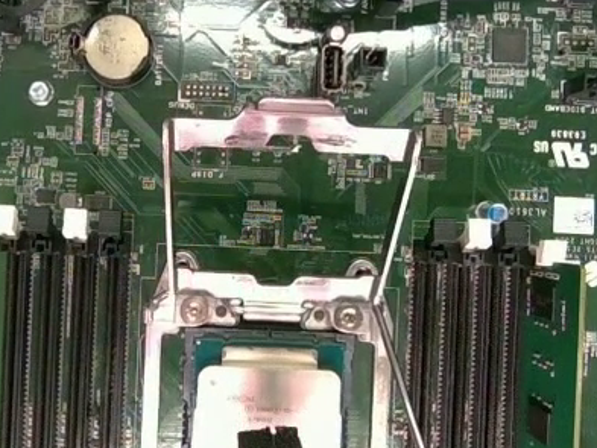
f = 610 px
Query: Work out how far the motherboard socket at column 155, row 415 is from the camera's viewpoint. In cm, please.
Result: Roughly 18.1 centimetres.
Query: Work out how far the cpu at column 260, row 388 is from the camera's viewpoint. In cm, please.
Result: Roughly 17.9 centimetres.
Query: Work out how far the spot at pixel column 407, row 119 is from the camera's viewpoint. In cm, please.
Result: Roughly 19.2 centimetres.
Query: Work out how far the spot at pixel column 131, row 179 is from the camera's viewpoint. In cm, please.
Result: Roughly 18.2 centimetres.
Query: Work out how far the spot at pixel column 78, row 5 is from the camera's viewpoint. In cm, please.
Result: Roughly 18.0 centimetres.
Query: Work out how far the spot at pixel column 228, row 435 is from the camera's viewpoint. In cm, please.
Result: Roughly 17.7 centimetres.
